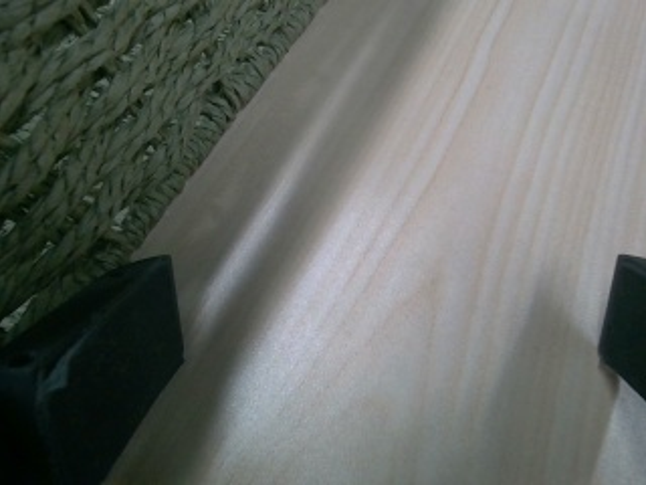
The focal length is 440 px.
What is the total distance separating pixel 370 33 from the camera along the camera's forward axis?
5.47 inches

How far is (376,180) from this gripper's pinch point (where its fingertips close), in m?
0.024

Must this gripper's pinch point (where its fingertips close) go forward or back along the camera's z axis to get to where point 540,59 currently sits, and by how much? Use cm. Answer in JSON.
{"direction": "forward", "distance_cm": 1.9}

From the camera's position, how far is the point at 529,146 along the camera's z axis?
0.118 meters

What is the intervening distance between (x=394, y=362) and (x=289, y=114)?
0.245ft

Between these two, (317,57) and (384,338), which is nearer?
(384,338)

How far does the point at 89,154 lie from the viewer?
8.7cm

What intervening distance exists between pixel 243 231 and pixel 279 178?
18mm

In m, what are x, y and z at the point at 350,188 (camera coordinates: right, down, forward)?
(0.007, -0.014, 0.115)

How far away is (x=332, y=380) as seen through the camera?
0.313 ft

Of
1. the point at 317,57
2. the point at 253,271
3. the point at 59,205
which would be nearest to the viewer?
the point at 59,205

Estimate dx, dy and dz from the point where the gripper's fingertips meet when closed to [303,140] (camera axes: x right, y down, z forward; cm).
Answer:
(-2.1, -3.6, 1.0)

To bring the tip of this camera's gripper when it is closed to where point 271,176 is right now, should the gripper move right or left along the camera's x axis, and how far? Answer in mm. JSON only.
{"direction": "left", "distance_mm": 30}

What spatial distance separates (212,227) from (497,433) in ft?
0.265

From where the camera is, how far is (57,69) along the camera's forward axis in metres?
0.075

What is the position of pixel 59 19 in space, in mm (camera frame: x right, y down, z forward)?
(-42, -36, 73)

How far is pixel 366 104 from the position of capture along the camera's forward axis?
127mm

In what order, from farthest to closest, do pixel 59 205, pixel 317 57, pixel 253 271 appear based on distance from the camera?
pixel 317 57 → pixel 253 271 → pixel 59 205

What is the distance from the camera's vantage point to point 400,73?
13.1cm

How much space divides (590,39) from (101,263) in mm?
154

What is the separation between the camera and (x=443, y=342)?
0.320 feet

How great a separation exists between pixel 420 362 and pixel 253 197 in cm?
5.9

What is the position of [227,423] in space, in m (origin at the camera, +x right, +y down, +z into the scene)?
(-0.020, 0.038, 0.093)

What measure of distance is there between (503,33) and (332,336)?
0.365ft

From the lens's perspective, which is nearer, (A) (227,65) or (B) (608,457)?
(B) (608,457)

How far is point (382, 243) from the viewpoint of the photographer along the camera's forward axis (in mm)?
108

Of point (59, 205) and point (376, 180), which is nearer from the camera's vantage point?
point (59, 205)
